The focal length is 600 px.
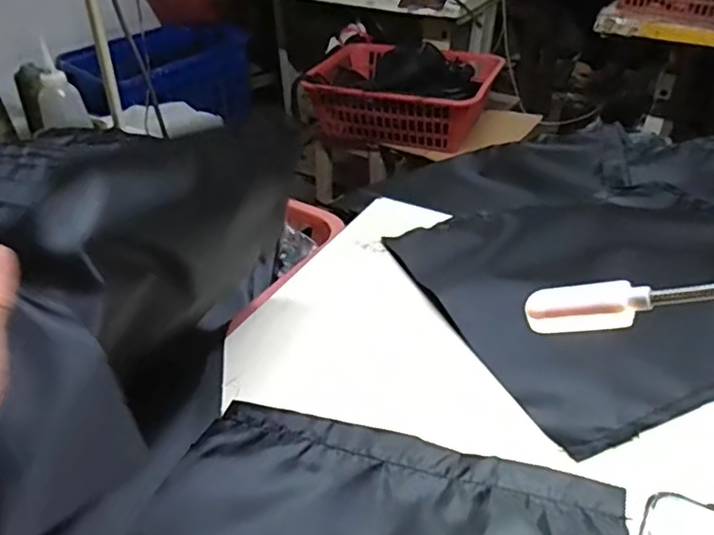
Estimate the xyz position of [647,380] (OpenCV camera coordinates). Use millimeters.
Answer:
(229, 89, 470)

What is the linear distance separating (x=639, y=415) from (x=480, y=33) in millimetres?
1522

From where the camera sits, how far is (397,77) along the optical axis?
143.6cm

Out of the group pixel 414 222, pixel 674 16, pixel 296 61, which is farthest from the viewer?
pixel 296 61

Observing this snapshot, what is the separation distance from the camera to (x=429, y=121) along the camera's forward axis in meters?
1.404

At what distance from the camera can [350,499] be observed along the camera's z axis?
0.402 m

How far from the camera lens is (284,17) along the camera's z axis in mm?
2048

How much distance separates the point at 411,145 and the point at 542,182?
638 millimetres

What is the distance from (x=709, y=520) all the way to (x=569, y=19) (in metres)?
2.512

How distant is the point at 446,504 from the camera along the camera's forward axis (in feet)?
1.310

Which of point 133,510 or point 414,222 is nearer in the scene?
point 133,510

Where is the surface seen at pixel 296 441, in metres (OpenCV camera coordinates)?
(-0.044, 0.129, 0.439)

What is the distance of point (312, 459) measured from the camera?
1.408 feet

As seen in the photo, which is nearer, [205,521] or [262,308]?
[205,521]

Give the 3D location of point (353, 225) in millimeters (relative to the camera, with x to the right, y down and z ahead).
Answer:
(-3, -48, 674)

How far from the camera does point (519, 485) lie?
40.7 cm

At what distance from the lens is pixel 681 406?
0.451 m

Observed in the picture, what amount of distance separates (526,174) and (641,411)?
506 mm

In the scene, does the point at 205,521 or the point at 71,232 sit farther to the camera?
the point at 205,521

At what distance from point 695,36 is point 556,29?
4.079 ft

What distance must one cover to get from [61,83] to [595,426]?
750mm

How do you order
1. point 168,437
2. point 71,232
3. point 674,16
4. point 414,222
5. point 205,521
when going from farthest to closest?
1. point 674,16
2. point 414,222
3. point 168,437
4. point 205,521
5. point 71,232

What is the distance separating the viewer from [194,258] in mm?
402
